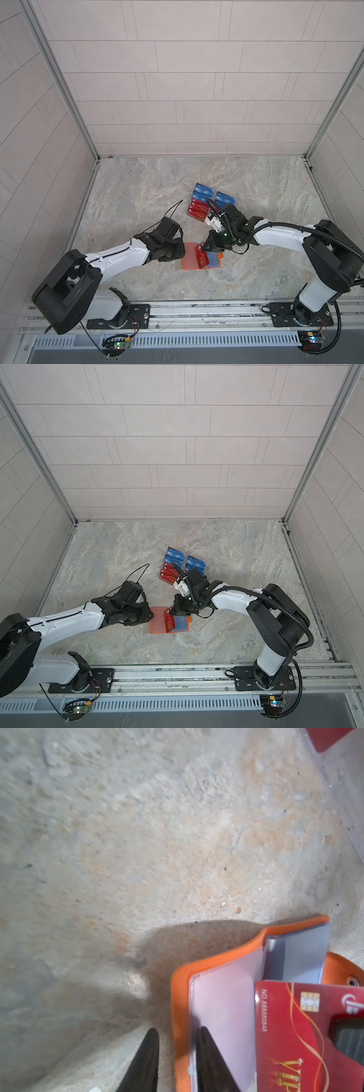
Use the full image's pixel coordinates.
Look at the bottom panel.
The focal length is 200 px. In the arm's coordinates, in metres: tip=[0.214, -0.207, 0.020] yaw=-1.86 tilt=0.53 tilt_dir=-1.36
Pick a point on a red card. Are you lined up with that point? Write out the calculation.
Red card: at (296, 1028)
Spot straight below the gripper: (174, 1039)
Gap right in the picture ~ 0.071 m
Gap up in the picture ~ -0.009 m (measured in the arm's xy plane; from this camera angle, the point appears above the landing spot)
Picture right, in the arm's axes = (cos(yaw), sin(yaw)) = (cos(-1.86), sin(-1.86)) = (-0.285, -0.958)
Picture up, in the arm's axes = (-sin(yaw), cos(yaw)) = (0.958, -0.285)
Move = gap right * picture right + gap up * picture up = 0.071 * (-0.285, -0.958) + (-0.009) * (0.958, -0.285) = (-0.029, -0.065) m
Goal = tip + move = (0.214, -0.207) + (-0.029, -0.065) = (0.185, -0.272) m
Distance to move = sqrt((-0.029)**2 + (-0.065)**2) = 0.071 m
Lined up (within 0.02 m)? 0.071 >= 0.02, so no
